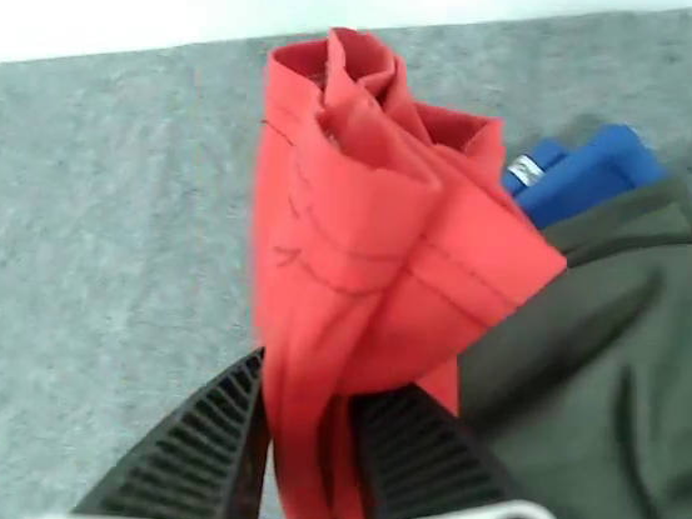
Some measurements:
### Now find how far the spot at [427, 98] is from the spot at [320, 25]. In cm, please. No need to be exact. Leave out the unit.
8

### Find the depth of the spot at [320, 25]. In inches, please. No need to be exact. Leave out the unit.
13

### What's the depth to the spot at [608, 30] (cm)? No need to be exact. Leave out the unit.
28

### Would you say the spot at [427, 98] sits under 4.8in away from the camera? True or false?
false

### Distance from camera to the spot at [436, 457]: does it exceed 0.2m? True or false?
false

